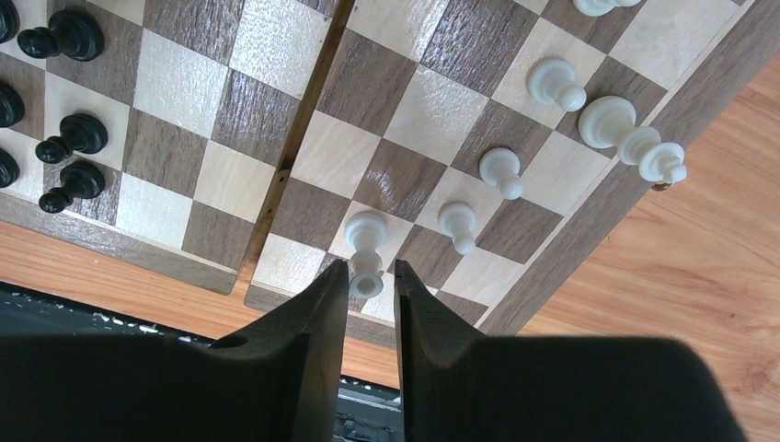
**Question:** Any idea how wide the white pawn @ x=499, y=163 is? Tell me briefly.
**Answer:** About 15 millimetres.

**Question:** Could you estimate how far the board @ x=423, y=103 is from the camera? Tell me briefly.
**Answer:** Maybe 147 millimetres.

